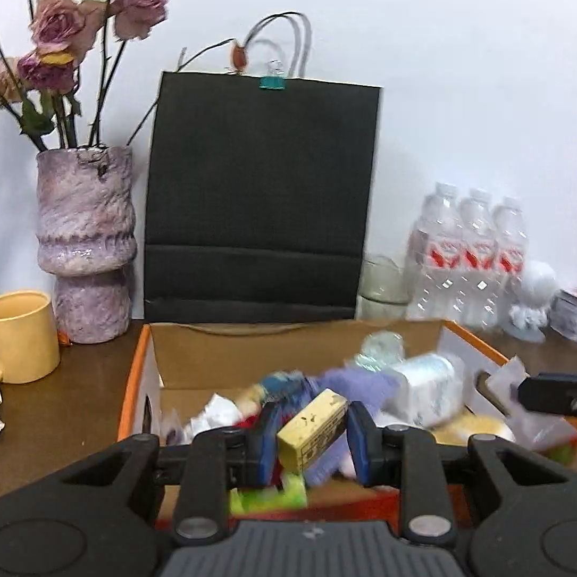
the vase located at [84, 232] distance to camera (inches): 15
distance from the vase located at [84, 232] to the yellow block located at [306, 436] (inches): 15
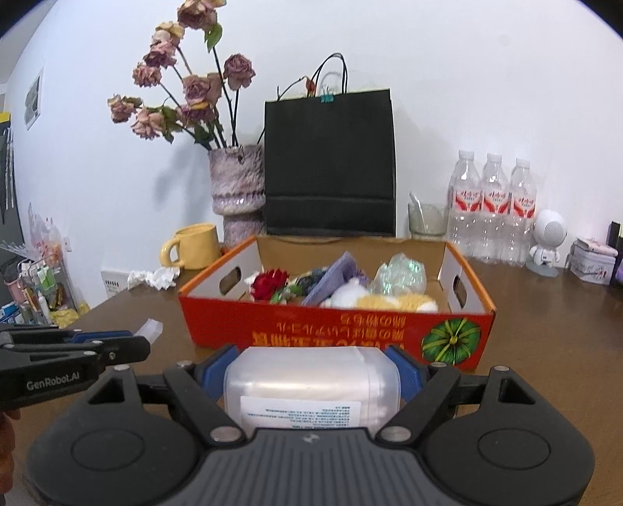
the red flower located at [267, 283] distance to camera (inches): 13
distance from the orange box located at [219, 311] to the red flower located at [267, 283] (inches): 3
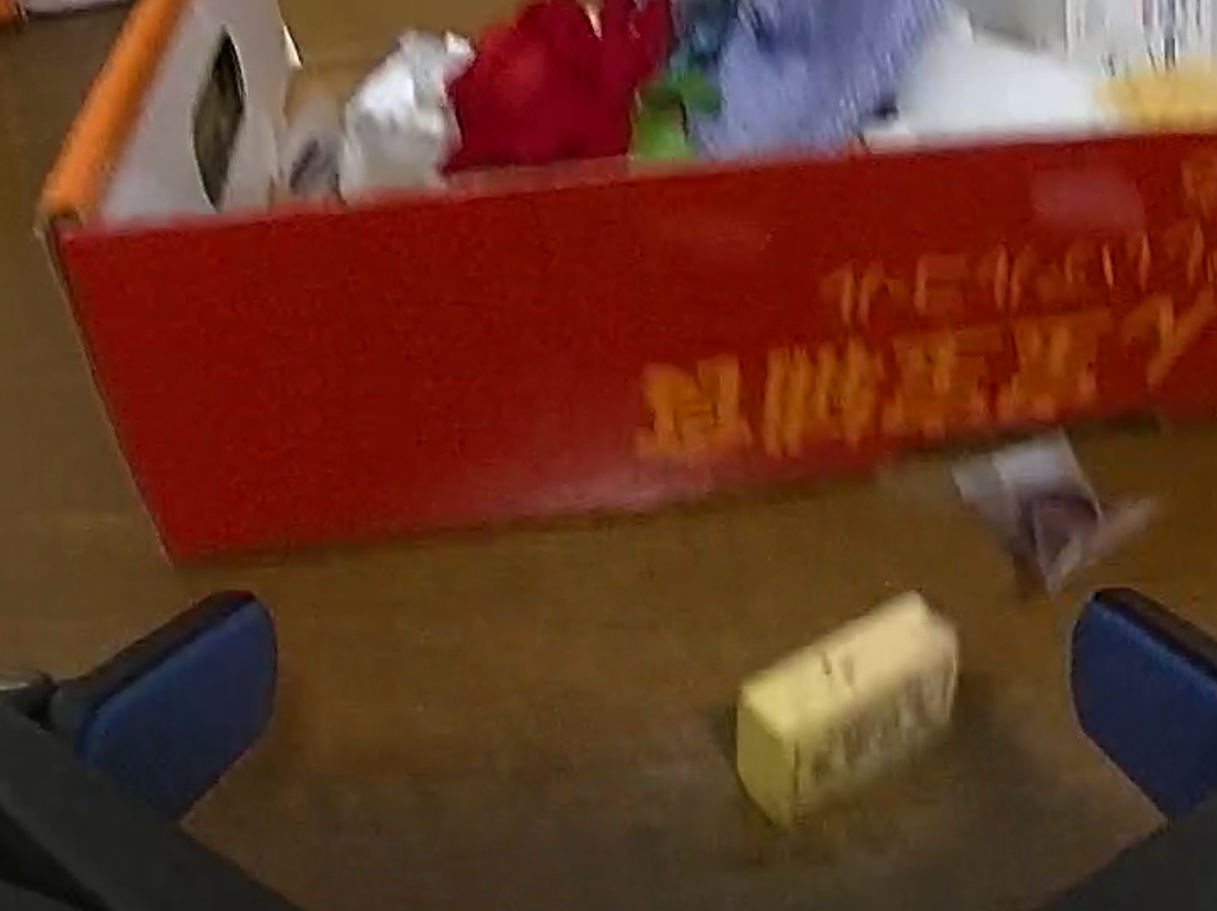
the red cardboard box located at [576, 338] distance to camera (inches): 8
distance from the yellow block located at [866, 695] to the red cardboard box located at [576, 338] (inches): 3
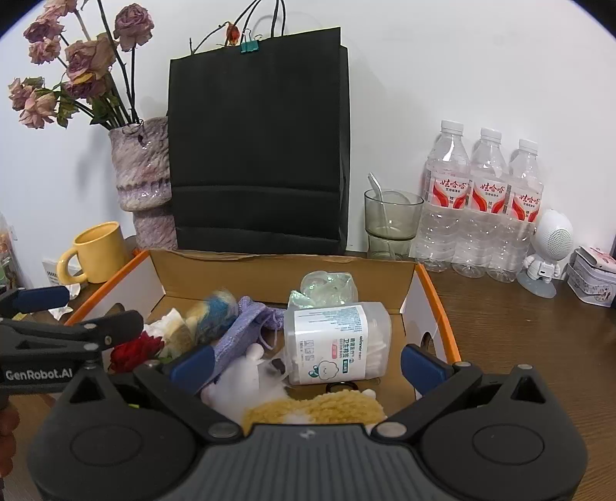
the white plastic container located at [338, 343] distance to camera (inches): 8
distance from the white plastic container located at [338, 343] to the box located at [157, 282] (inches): 10
